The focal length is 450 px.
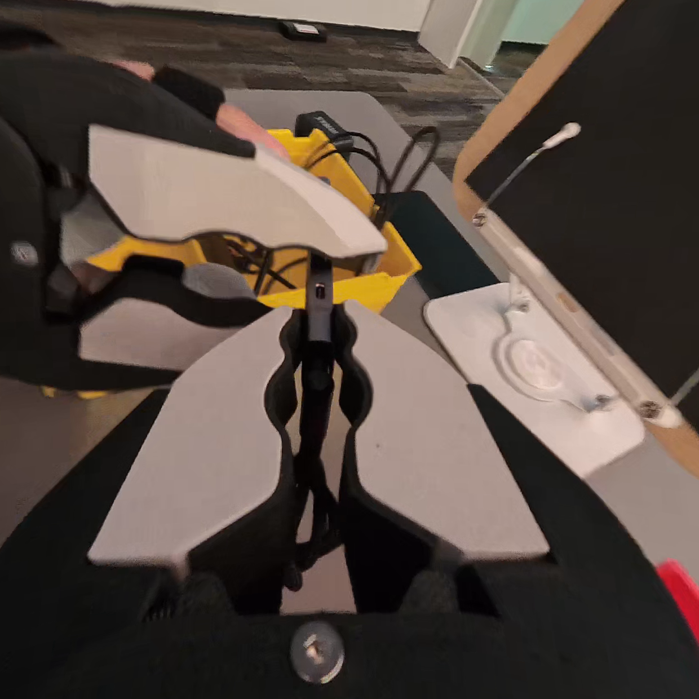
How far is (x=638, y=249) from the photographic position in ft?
1.076

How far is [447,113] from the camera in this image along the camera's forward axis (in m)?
2.658

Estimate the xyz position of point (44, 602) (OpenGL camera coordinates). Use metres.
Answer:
(-0.039, -0.032, -0.057)

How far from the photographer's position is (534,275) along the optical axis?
35.9 cm

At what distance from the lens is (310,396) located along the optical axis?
0.376 feet

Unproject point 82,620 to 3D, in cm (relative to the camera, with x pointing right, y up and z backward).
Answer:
(-3.4, -3.4, -5.6)

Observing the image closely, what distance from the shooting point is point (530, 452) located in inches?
3.28

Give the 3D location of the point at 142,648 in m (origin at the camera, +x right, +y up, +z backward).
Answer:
(-0.023, -0.033, -0.050)

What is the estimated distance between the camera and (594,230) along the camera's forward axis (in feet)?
1.135

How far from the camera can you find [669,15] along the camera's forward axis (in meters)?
0.316

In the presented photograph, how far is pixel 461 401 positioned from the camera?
94 mm

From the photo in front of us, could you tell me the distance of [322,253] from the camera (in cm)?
13.9
